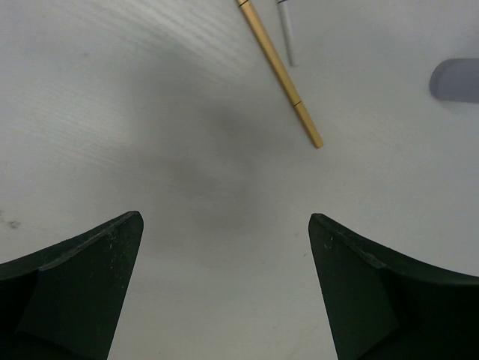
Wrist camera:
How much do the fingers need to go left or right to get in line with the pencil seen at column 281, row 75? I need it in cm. 3.6 cm right
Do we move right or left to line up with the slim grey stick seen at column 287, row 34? Right
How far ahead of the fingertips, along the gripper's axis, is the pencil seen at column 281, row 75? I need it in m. 0.105 m
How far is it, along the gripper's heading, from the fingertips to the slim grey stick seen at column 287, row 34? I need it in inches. 4.7 in
